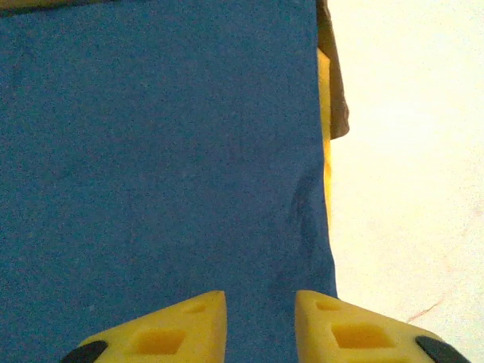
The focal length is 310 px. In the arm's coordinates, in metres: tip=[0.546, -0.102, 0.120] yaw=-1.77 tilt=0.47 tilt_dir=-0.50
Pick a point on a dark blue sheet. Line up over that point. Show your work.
Dark blue sheet: pixel (161, 155)
Spot straight below the gripper: (243, 266)
Error right in the image ≈ -0.036 m
Error up in the image ≈ 0.051 m
Image right, in the arm's axes = (cos(yaw), sin(yaw)) = (cos(-1.77), sin(-1.77)) = (-0.198, -0.980)
Image up, in the arm's axes = (-sin(yaw), cos(yaw)) = (0.980, -0.198)
Move = error right × image right + error up × image up = -0.036 × (-0.198, -0.980) + 0.051 × (0.980, -0.198) = (0.057, 0.025) m
Target = tip + move = (0.546, -0.102) + (0.057, 0.025) = (0.603, -0.077) m
Length of the move = √(0.057² + 0.025²) = 0.062 m
Already lined up (within 0.02 m)? 0.062 ≥ 0.02, so no
